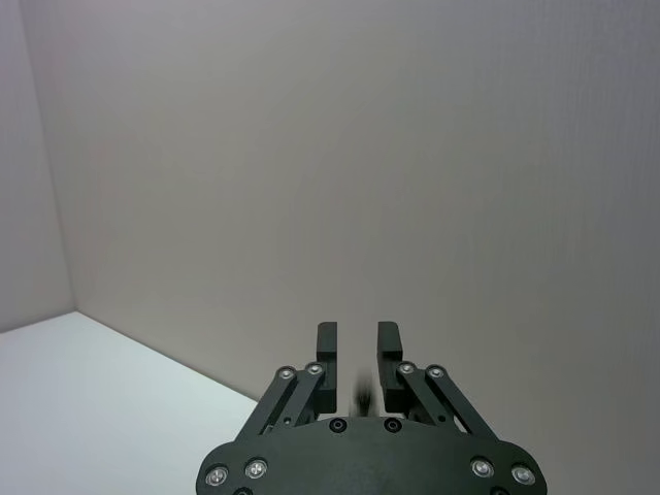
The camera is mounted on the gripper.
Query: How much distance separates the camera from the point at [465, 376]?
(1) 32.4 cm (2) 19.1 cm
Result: (1)
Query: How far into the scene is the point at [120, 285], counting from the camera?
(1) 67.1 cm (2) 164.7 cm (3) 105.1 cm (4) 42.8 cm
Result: (1)
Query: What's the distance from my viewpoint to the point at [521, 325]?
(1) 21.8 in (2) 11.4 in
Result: (2)
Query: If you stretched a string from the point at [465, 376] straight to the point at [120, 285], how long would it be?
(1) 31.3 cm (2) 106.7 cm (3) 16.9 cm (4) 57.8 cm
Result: (4)
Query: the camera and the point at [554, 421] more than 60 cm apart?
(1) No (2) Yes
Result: (1)
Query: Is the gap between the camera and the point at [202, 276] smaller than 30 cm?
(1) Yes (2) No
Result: (2)
